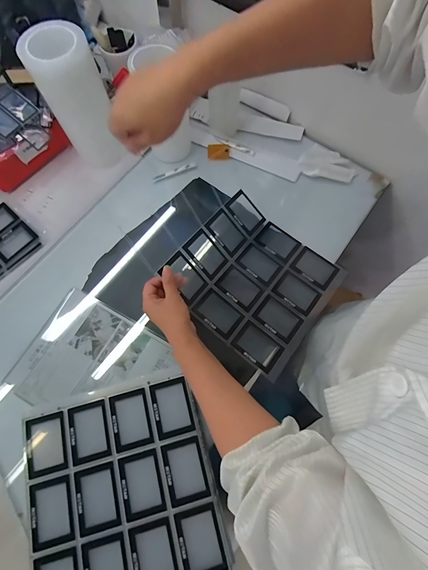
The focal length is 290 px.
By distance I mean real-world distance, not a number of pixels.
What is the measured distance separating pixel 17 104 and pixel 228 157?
1.474 ft

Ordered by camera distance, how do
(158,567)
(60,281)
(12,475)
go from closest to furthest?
(158,567), (12,475), (60,281)

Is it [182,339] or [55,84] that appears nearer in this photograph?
[182,339]

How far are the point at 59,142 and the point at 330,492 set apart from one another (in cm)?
79.9

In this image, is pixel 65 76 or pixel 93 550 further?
pixel 65 76

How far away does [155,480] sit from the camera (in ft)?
1.449

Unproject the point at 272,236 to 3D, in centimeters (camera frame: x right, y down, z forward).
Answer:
(12.4, -10.3, 61.2)

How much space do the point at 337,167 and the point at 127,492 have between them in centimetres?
73.9

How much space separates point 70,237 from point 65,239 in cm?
1.1

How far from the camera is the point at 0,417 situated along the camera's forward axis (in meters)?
0.499

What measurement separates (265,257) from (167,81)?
0.379m

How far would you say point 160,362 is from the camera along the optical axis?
541 millimetres

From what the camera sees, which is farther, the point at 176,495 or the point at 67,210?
the point at 67,210

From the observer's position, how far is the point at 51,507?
16.87 inches

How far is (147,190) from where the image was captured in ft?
2.173

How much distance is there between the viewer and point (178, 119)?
304 mm

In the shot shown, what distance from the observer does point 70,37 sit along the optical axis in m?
0.485

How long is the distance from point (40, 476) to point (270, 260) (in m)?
0.537

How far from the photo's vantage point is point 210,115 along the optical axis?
712 mm

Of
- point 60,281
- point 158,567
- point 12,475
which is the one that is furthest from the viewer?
point 60,281

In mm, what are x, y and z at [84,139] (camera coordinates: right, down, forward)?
(-274, -308, 608)

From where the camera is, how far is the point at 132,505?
1.409 feet

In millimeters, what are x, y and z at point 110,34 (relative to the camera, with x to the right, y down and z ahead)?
(-239, -578, 662)
